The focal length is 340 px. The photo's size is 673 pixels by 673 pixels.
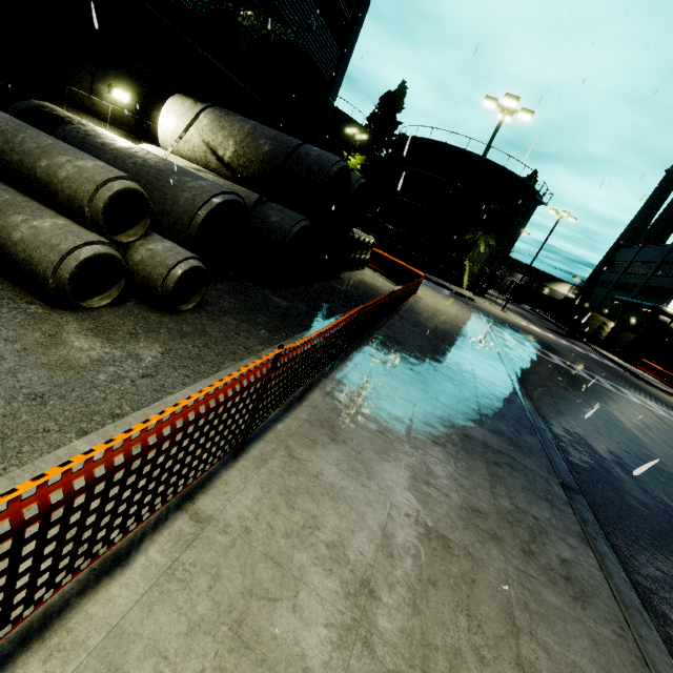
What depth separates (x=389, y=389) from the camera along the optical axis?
5.88 metres

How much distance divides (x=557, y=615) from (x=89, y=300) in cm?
644

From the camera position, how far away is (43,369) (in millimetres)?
3346

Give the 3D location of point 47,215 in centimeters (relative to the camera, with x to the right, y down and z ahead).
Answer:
(-380, -160, 443)

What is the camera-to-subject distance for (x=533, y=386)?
1151cm

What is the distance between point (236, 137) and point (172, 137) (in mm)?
2128

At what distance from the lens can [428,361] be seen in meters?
8.28

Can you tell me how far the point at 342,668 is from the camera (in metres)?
2.03

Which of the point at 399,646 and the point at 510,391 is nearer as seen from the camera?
the point at 399,646

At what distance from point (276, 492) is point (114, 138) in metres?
8.16

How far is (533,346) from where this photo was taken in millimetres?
20672

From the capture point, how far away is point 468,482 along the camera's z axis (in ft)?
14.2

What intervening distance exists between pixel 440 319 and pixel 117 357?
12487mm

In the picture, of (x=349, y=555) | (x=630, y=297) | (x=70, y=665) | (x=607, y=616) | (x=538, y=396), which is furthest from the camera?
(x=630, y=297)

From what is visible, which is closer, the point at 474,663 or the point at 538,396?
the point at 474,663

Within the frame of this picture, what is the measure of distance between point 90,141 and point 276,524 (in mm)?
8303

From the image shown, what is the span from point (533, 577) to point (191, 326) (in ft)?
17.5

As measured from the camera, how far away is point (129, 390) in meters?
3.56

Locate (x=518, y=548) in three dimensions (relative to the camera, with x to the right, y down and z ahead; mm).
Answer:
(1956, 2272, 3607)

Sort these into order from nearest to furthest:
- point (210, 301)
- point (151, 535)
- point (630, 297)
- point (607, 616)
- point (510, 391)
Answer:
point (151, 535) → point (607, 616) → point (210, 301) → point (510, 391) → point (630, 297)

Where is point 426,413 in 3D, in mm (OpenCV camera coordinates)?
(1500, 1289, 5613)

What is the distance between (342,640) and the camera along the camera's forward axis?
216cm

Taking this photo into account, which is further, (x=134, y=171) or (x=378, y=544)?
(x=134, y=171)
